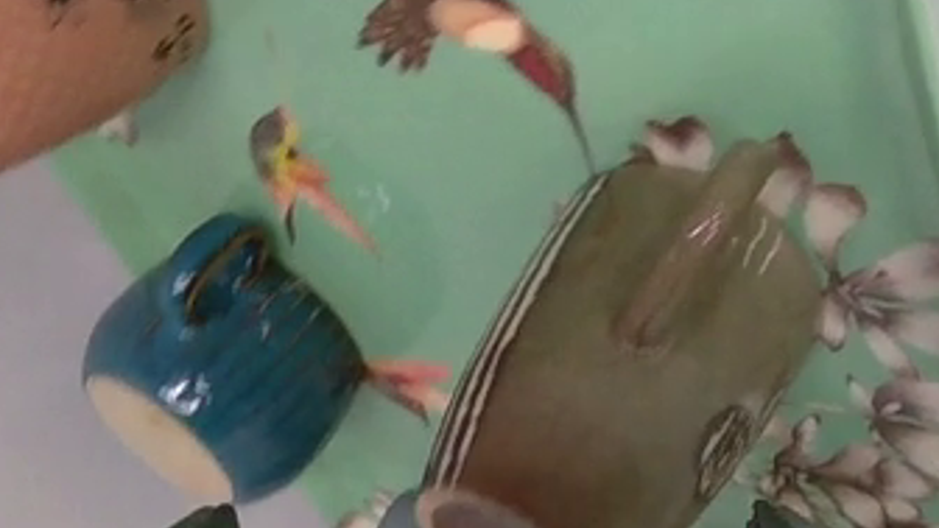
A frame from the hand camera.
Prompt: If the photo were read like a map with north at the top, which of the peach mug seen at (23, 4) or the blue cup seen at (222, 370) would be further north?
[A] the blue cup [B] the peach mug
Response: B

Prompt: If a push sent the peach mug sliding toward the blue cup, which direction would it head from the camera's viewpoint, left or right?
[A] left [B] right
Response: B

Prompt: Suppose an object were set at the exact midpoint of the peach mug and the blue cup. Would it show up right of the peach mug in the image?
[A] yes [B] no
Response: A

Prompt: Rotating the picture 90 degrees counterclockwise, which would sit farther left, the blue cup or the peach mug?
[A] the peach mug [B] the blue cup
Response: A

